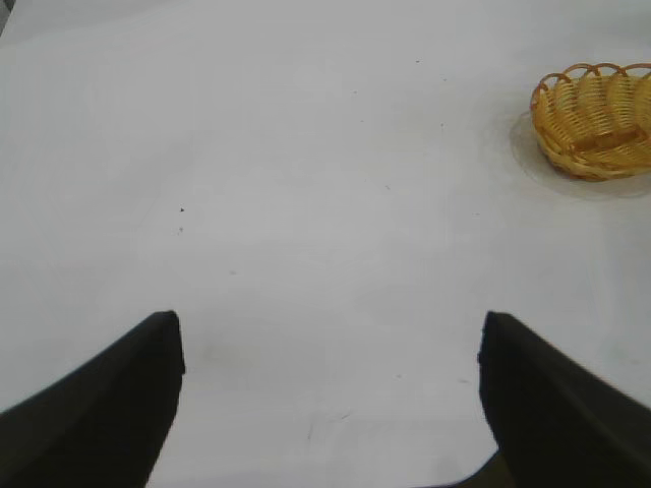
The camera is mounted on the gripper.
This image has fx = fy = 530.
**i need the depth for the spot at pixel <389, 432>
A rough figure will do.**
Approximately 34 cm.

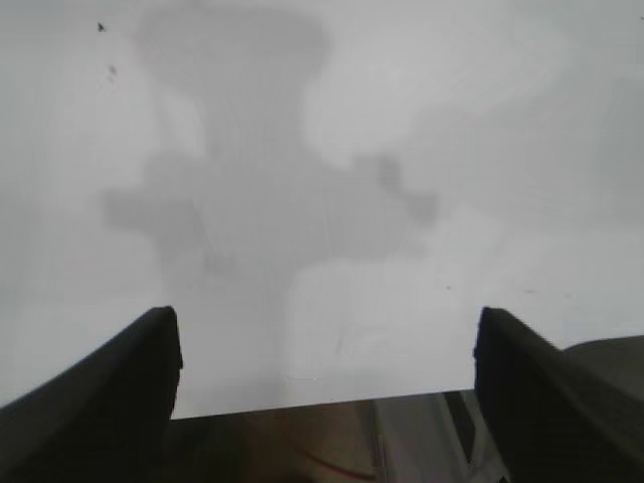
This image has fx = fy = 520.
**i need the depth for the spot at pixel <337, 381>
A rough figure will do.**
Approximately 31 cm.

